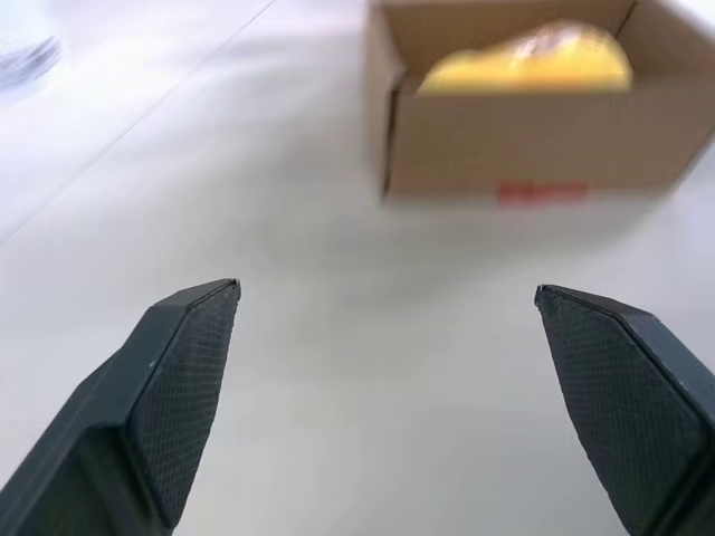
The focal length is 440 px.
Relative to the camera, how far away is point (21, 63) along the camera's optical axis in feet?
1.275

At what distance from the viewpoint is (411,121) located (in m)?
0.212

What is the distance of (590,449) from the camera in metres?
0.079

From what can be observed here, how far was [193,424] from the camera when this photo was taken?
7.4 cm

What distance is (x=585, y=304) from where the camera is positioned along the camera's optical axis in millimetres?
82

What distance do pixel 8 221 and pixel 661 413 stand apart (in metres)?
0.332

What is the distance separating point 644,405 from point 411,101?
17.2 centimetres

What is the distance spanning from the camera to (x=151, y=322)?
70mm

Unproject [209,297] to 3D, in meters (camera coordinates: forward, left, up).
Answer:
(0.084, 0.028, -0.005)

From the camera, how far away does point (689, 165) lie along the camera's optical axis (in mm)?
240

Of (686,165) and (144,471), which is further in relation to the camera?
(686,165)

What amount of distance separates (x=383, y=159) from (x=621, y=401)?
180mm

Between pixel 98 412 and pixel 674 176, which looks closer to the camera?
pixel 98 412

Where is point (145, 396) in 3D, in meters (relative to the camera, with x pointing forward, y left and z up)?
(0.059, 0.029, -0.017)

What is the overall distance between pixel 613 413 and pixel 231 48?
1.435 ft

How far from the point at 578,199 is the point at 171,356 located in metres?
0.251

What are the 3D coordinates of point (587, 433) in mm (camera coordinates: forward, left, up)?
(80, -42, -30)

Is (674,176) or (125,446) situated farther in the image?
(674,176)

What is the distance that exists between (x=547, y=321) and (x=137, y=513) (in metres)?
0.087

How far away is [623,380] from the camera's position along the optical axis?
0.227ft

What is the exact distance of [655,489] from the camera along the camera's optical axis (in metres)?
0.062
